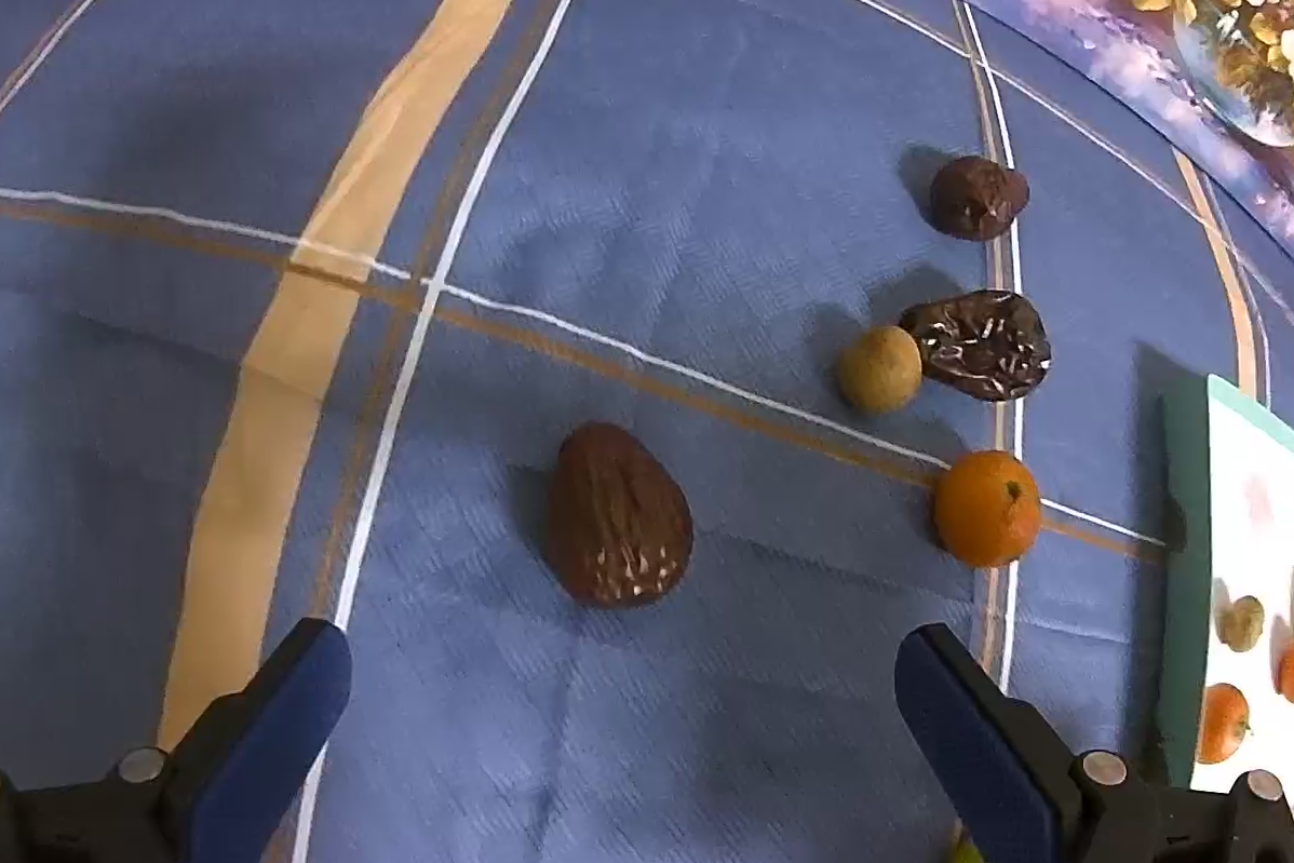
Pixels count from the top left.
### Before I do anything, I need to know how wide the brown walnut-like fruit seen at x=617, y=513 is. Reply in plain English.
Something like 35 mm.

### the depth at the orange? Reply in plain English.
Roughly 169 mm from the viewpoint.

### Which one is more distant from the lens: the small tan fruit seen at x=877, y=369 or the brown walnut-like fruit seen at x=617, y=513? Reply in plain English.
The farther one is the small tan fruit.

